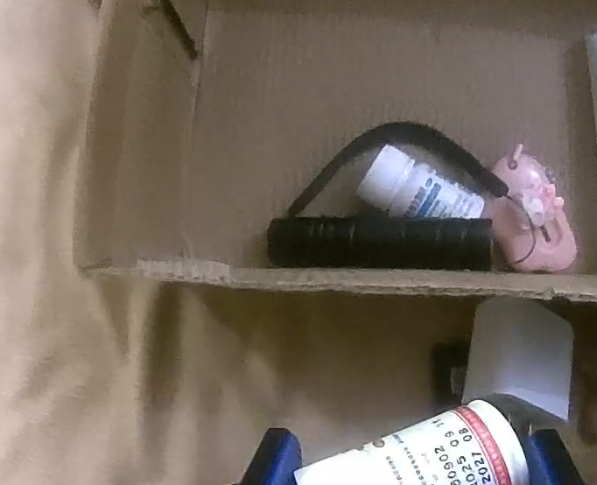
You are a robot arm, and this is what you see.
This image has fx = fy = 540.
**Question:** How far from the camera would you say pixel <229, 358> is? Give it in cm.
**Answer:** 20.4

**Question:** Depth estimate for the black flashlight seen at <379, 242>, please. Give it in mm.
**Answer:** 201

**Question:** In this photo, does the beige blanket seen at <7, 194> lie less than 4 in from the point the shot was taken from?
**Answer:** No

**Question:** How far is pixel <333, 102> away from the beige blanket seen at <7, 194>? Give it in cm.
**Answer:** 15.9

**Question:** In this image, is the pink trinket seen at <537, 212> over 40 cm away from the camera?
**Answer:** No

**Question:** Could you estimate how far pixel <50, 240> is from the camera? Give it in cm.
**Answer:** 22.4

